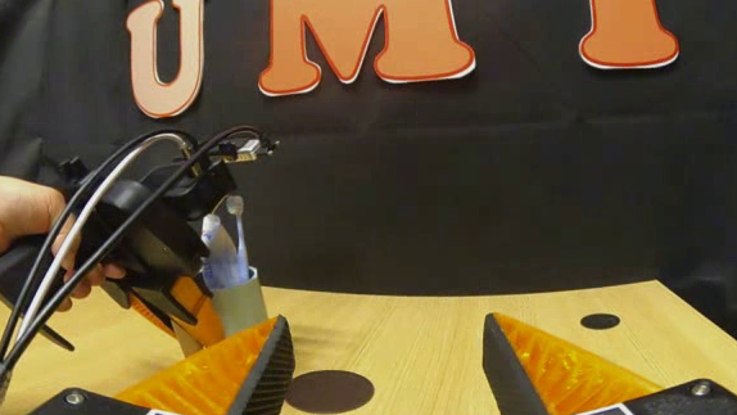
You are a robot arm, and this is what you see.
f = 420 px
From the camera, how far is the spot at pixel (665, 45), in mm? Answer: 389 mm.
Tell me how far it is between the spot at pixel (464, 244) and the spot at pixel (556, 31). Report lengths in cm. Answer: 35.6 cm.
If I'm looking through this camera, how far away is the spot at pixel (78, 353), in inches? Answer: 15.8 in.
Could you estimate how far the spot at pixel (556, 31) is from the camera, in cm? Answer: 44.0 cm.
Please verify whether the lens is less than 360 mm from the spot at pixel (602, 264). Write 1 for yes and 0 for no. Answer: 0
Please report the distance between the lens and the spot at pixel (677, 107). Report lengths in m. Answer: 0.413 m.
